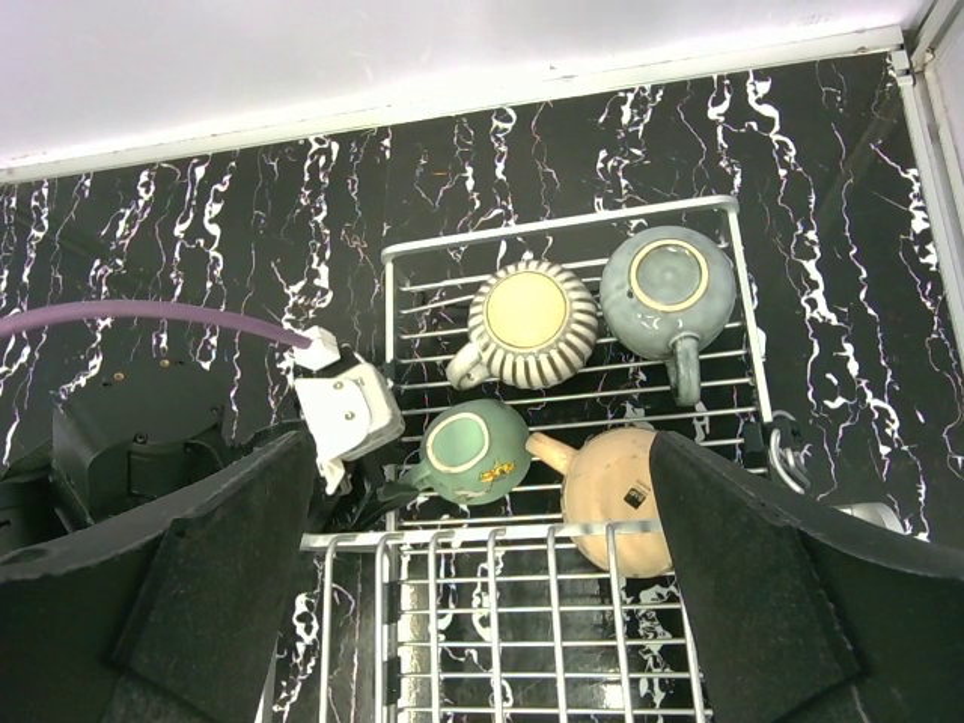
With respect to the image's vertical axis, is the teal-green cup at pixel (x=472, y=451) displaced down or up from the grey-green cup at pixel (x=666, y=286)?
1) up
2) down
2
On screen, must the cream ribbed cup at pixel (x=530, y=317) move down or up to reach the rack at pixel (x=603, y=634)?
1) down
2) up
1
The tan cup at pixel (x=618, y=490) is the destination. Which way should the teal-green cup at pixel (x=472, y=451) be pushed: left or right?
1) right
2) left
1
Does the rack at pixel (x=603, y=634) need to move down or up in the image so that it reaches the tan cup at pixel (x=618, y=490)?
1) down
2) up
2
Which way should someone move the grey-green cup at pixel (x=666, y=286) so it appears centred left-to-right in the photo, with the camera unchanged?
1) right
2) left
2
